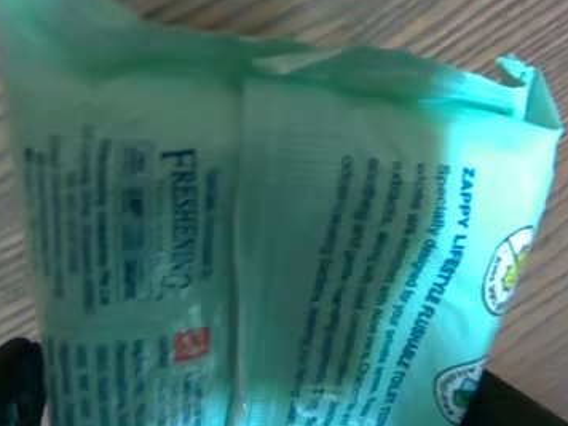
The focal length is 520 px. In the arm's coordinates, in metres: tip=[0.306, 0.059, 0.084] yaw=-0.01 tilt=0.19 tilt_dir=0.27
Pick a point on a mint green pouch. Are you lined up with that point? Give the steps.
Mint green pouch: at (283, 190)
Going straight down, the gripper lands at: (233, 368)
Error right in the picture ≈ 0.004 m
Error up in the picture ≈ 0.042 m
Picture right, in the arm's axes = (cos(yaw), sin(yaw)) = (cos(-0.01), sin(-0.01)) = (1.000, -0.010)
Picture up, in the arm's axes = (-sin(yaw), cos(yaw)) = (0.010, 1.000)
Move = error right · picture right + error up · picture up = 0.004 · (1.000, -0.010) + 0.042 · (0.010, 1.000) = (0.004, 0.042) m
Goal = tip + move = (0.306, 0.059) + (0.004, 0.042) = (0.310, 0.101) m
Distance to move = √(0.004² + 0.042²) = 0.042 m
Lined up (within 0.02 m)? 0.042 ≥ 0.02, so no
